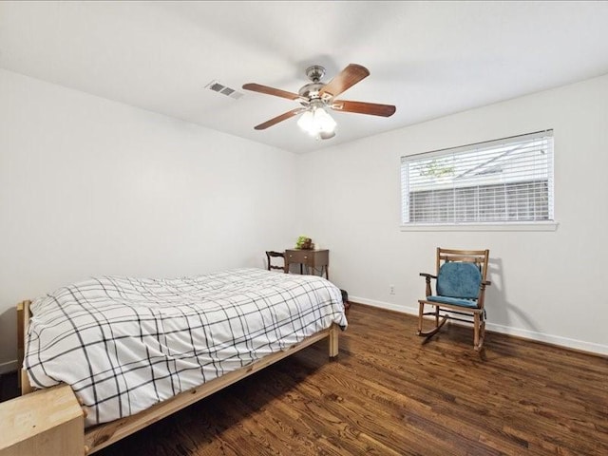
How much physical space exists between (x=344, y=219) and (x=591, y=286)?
111 inches

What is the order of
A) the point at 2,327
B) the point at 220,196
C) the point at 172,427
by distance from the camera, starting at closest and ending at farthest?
the point at 172,427 → the point at 2,327 → the point at 220,196

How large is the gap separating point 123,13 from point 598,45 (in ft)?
11.0

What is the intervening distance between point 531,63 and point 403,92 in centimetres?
101

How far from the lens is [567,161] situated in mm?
2656

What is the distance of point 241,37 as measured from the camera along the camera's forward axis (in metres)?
1.94

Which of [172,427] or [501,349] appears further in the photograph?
[501,349]

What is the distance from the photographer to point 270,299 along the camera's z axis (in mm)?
2068

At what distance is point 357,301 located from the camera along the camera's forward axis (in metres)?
4.25

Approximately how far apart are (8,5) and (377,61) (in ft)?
8.02

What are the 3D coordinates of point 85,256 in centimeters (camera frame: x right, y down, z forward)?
(-215, 29, 270)

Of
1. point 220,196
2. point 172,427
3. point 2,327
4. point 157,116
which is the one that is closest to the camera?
point 172,427

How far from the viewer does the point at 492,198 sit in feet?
10.3

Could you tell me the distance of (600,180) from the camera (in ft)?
8.21

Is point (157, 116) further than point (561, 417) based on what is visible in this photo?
Yes

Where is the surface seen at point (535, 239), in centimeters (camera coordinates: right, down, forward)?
(238, 12, 282)

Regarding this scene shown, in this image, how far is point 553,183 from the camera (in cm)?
274

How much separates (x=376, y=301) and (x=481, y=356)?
1.63 metres

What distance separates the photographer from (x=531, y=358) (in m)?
2.45

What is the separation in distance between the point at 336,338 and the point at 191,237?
2.20 meters

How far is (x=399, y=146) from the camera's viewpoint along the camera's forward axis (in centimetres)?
376

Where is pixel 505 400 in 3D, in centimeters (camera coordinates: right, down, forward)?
(138, 118, 188)

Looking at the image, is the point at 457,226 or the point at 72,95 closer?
the point at 72,95
